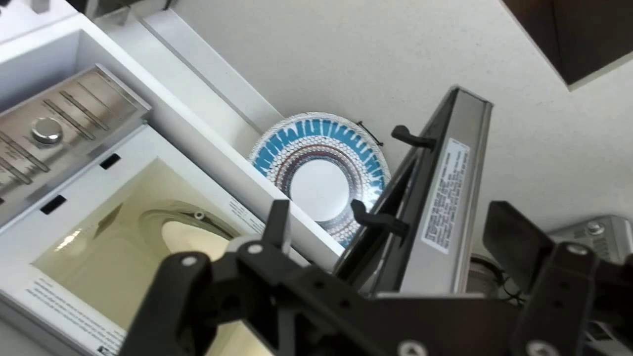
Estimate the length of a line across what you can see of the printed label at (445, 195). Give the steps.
True span ≈ 1.9 cm
Endpoints: (431, 192), (459, 198)
Span in pixels = √((459 − 431)² + (198 − 192)²) = 29 px
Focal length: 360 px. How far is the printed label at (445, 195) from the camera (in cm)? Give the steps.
Distance from the camera = focal length × true span / span in pixels = 360 × 1.9 / 29 = 23.6 cm
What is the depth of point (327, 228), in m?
0.99
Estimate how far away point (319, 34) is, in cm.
90.2
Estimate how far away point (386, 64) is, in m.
0.89
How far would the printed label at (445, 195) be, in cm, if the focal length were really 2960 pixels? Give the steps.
Distance from the camera = focal length × true span / span in pixels = 2960 × 1.9 / 29 = 193.9 cm
